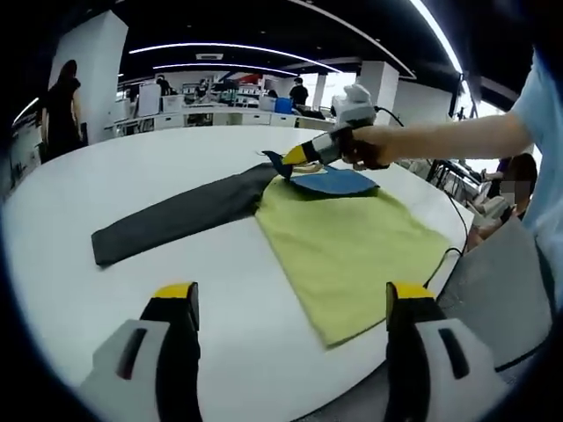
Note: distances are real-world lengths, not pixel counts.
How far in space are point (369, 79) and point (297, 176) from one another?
4.652 meters

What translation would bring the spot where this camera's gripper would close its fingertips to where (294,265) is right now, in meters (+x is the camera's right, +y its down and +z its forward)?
(0.008, 0.019, 0.093)

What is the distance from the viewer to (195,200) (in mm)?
296

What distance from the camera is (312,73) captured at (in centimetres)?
552.0

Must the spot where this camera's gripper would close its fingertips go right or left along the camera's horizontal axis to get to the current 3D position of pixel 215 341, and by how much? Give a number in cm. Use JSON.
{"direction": "left", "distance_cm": 6.2}

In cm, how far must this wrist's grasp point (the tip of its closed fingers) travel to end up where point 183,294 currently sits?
7.0

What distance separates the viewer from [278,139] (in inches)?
31.29

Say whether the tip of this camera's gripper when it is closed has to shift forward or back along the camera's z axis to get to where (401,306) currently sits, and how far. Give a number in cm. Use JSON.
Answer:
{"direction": "back", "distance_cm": 5.5}

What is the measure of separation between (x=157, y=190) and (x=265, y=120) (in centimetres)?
227.7

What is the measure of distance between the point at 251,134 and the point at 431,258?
0.861 m

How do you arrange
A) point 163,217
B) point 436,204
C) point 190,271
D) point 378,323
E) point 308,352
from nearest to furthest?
point 308,352, point 378,323, point 190,271, point 163,217, point 436,204

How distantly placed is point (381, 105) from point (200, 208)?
15.320ft

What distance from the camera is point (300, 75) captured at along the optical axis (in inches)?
228.28

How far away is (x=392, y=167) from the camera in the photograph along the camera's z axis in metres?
0.772

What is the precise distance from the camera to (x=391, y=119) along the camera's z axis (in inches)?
161.67

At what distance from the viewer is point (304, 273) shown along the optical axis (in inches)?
8.17

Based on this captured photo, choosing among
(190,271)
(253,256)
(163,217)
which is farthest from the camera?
(163,217)

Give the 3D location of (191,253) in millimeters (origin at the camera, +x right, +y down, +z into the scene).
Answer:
(-122, 57, 202)

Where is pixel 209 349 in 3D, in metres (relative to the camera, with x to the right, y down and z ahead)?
(-0.069, 0.122, 0.113)

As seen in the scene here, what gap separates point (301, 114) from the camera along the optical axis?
265.0 cm

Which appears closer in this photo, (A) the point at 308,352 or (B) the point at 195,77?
(A) the point at 308,352

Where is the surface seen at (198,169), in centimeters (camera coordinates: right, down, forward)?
(-22.7, -9.4, 41.5)

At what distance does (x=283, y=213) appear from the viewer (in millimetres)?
304

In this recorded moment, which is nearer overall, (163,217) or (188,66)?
(163,217)

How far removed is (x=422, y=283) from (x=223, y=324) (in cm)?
26.5

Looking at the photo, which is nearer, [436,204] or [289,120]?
[436,204]

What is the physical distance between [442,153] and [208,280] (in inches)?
15.23
